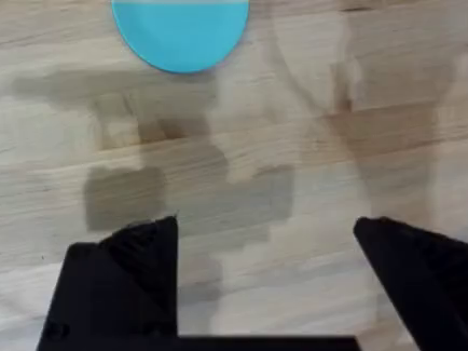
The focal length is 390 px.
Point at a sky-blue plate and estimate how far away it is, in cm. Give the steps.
Position in the image: (180, 30)
Edges: (121, 36), (241, 36)
Span in the image = 241 - 121 = 120 px
Actual span ≈ 10.1 cm
Depth = focal length * actual span / span in the image = 390 * 10.1 / 120 = 32.8 cm
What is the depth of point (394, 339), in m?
0.429
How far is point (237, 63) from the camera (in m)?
0.347
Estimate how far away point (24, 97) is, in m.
0.321
